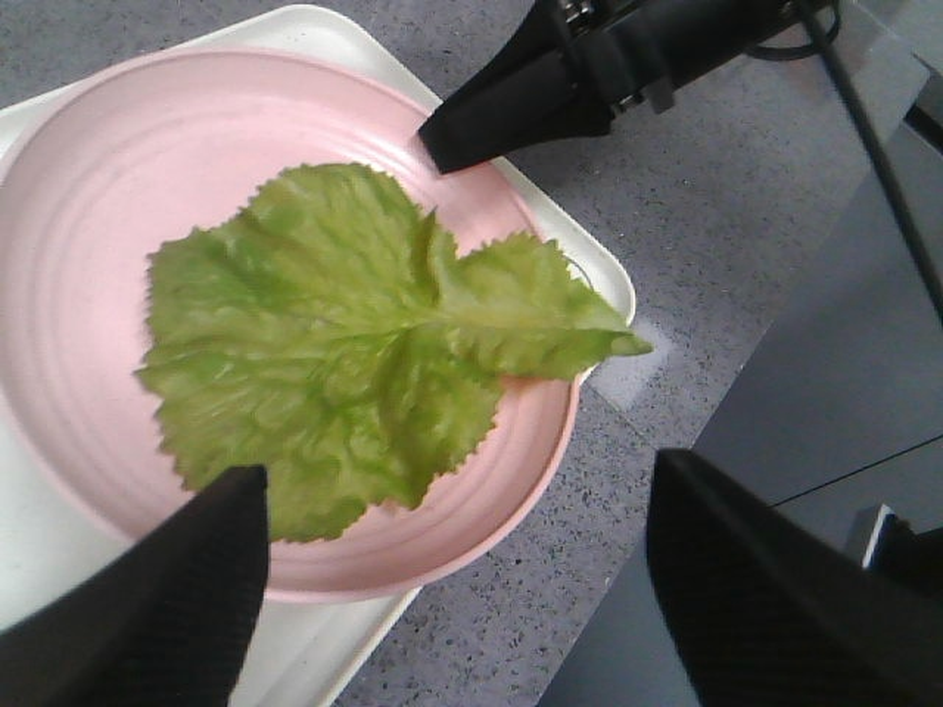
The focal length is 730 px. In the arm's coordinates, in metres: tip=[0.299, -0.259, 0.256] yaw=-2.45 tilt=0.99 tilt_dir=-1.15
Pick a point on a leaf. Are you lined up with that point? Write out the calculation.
Leaf: at (332, 352)
Going straight down, the gripper lands at: (258, 650)
Gap right in the picture ≈ 0.003 m
Gap up in the picture ≈ 0.090 m
Picture right, in the arm's axes = (cos(yaw), sin(yaw)) = (cos(-2.45), sin(-2.45)) = (-0.770, -0.638)
Picture up, in the arm's axes = (-sin(yaw), cos(yaw)) = (0.638, -0.770)
Move = gap right × picture right + gap up × picture up = 0.003 × (-0.770, -0.638) + 0.090 × (0.638, -0.770) = (0.055, -0.071) m
New position = tip + move = (0.299, -0.259) + (0.055, -0.071) = (0.354, -0.330) m
Distance to move = √(0.055² + (-0.071)²) = 0.090 m
Lined up (within 0.02 m)? 0.090 ≥ 0.02, so no
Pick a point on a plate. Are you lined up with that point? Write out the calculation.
Plate: at (152, 153)
Going straight down, the gripper lands at: (258, 650)
Gap right in the picture ≈ -0.071 m
Gap up in the picture ≈ 0.156 m
Picture right, in the arm's axes = (cos(yaw), sin(yaw)) = (cos(-2.45), sin(-2.45)) = (-0.770, -0.638)
Picture up, in the arm's axes = (-sin(yaw), cos(yaw)) = (0.638, -0.770)
Move = gap right × picture right + gap up × picture up = -0.071 × (-0.770, -0.638) + 0.156 × (0.638, -0.770) = (0.154, -0.075) m
New position = tip + move = (0.299, -0.259) + (0.154, -0.075) = (0.453, -0.334) m
Distance to move = √(0.154² + (-0.075)²) = 0.171 m
Lined up (within 0.02 m)? 0.171 ≥ 0.02, so no
